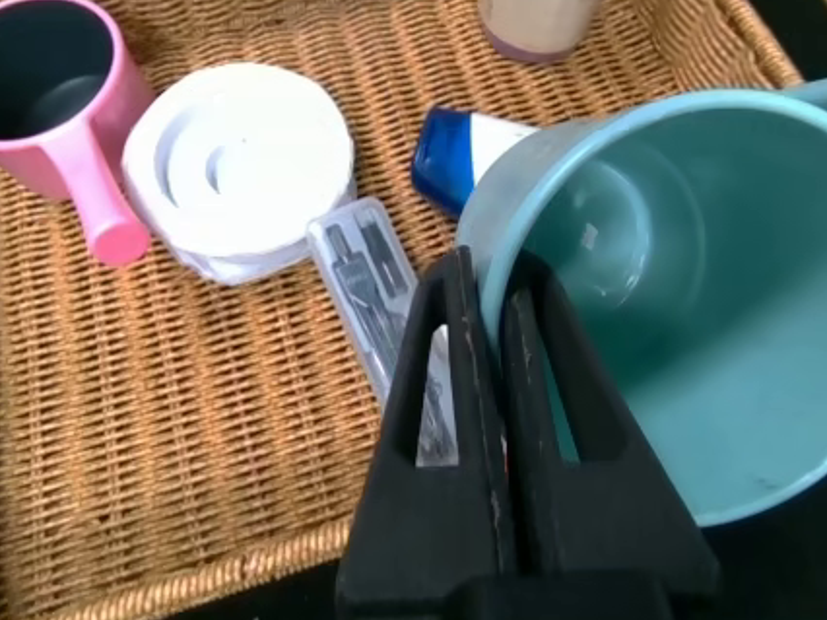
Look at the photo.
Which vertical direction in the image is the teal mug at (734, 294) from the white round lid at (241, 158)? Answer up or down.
Down.

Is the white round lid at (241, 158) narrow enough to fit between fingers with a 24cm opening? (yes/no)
Yes.

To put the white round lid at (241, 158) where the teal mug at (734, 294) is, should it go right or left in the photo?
Right.

